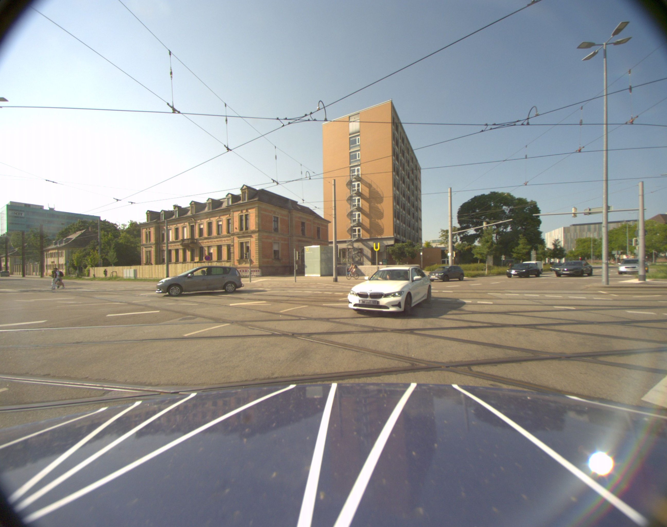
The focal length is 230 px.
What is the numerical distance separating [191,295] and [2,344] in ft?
27.7

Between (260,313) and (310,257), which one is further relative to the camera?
(310,257)

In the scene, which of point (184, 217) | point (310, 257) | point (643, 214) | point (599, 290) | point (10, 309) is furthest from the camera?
point (184, 217)

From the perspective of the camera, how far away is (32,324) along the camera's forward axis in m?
7.06

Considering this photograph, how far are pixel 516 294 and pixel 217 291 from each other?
15.5 meters

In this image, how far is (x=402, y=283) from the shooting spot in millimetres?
7244

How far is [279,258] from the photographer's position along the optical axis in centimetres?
3749

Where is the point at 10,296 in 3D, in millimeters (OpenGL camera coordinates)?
(-20237, -1867, -14615)

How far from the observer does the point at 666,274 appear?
18.1m

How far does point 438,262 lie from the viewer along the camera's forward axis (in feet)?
172

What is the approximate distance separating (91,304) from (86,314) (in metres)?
3.44

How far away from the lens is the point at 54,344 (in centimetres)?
519

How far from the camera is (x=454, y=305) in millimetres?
8217

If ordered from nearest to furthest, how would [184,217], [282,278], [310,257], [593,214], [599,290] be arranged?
[599,290], [593,214], [282,278], [310,257], [184,217]

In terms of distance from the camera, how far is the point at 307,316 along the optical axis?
7.64m

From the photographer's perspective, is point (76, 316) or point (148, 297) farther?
point (148, 297)

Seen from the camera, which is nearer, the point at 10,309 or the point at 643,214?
the point at 10,309

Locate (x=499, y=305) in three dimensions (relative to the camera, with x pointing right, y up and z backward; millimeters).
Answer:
(5770, -1373, -8187)

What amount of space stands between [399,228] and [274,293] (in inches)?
1966

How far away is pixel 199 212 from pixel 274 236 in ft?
54.7

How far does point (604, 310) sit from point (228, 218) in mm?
41091

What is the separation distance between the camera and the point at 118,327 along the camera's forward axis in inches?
260

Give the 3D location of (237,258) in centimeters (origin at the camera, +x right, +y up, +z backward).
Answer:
(-1489, 119, -3592)
